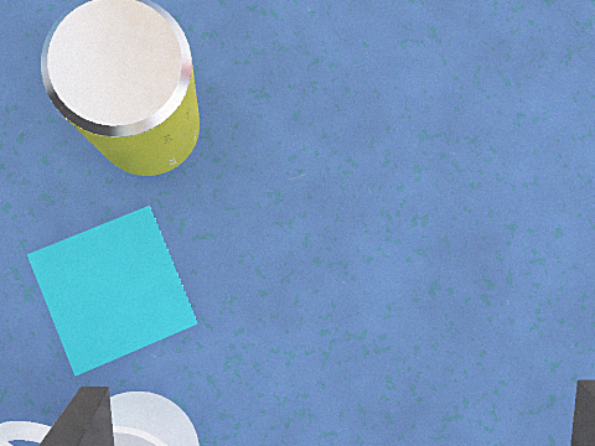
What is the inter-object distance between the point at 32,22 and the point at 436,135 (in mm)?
273

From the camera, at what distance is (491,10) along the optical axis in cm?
41.4

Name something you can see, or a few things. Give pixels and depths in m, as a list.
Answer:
- tile (112, 290): 0.364 m
- can (124, 81): 0.256 m

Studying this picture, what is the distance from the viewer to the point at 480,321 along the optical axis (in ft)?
1.30

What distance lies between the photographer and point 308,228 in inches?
15.20

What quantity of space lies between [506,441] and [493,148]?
192 mm

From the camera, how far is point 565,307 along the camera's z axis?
405 mm

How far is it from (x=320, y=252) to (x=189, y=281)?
8.6cm

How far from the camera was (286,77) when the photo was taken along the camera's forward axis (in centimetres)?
39.2

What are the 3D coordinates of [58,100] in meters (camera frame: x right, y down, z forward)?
(-0.104, -0.053, 0.253)

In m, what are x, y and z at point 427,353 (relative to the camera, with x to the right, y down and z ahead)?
(0.083, 0.084, 0.390)

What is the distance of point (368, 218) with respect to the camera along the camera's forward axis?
1.285ft

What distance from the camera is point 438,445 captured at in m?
0.39

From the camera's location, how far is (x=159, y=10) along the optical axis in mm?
262

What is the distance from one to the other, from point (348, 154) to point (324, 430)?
0.18 m
